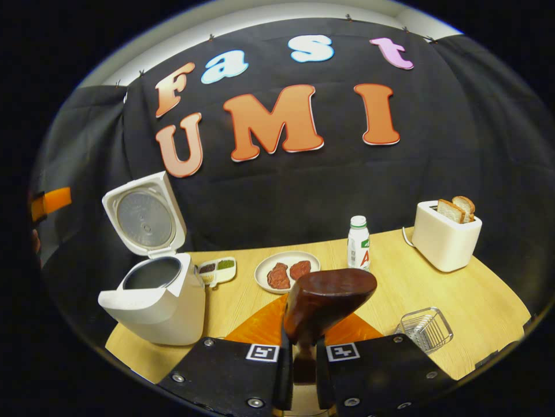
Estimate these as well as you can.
<question>Estimate, in the real 3D scene, the distance from the spot at (175, 223) to the wooden spoon at (326, 301). Give it in mm. No need to be exact.</question>
<answer>485 mm</answer>
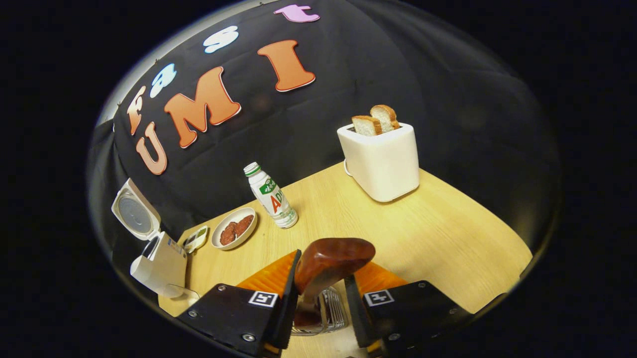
<question>Estimate, in the real 3D scene, the distance from the light wooden counter at (423, 228) to the small white condiment dish at (196, 238). Give it in mm. No need to be exact.</question>
<answer>777 mm</answer>
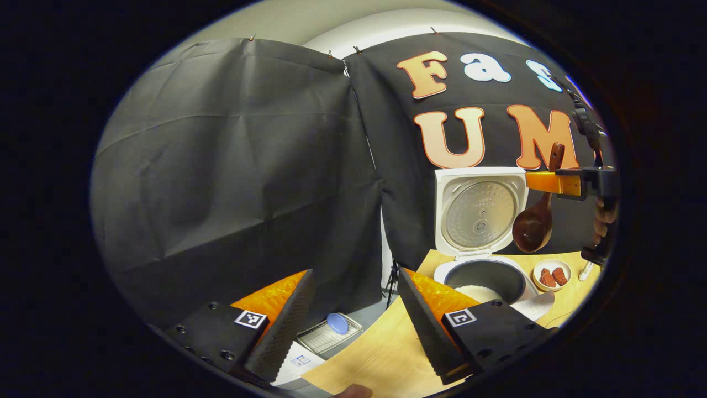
<question>Estimate, in the real 3D scene, the distance from the spot at (316, 310) to the white rice cooker at (448, 272). Give it in mm. No need to be exact.</question>
<answer>812 mm</answer>
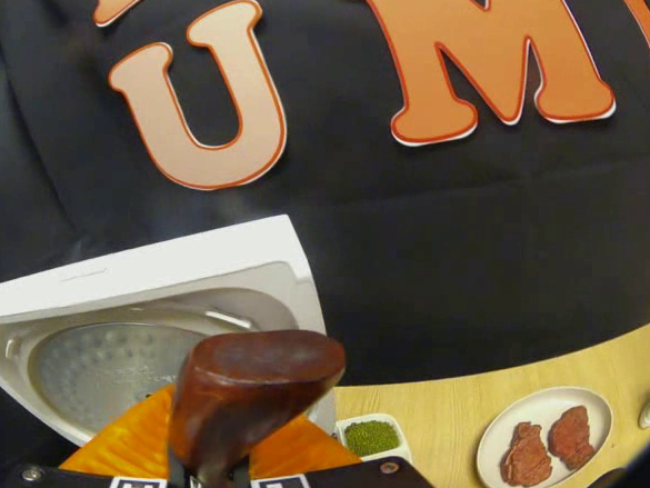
<question>Estimate, in the real 3D scene, the distance from the spot at (141, 199) to the wooden spoon at (246, 398). Give it in mm. No need to be exact.</question>
<answer>687 mm</answer>
